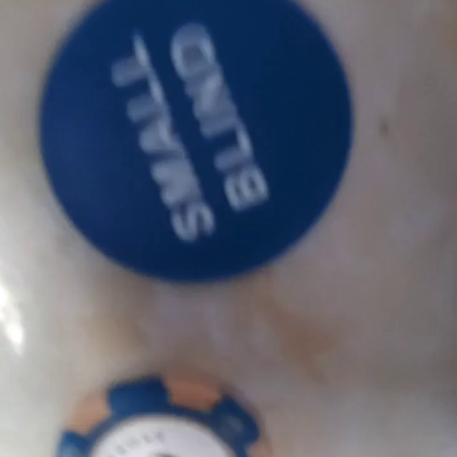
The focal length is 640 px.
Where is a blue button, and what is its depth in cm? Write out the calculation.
Pixel: (196, 111)
Opposite edges: (84, 234), (305, 13)
Apparent span = √((305 - 84)² + (234 - 13)²) = 313 px
Actual span ≈ 4.9 cm
Distance from the camera = focal length · actual span / apparent span = 640 · 4.9 / 313 = 10.0 cm
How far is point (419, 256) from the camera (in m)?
0.108
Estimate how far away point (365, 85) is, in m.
0.102
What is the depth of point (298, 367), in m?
0.110
